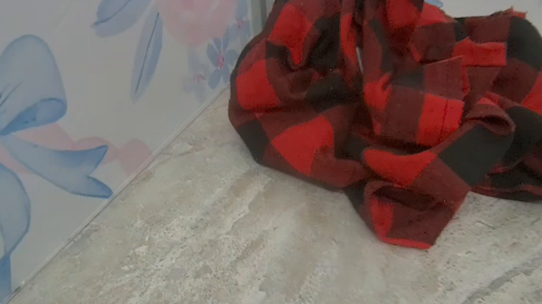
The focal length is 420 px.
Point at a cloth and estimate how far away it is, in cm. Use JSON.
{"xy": [395, 102], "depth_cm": 25.3}
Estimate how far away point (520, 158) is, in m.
0.262
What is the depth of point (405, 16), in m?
0.276
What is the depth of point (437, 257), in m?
0.250
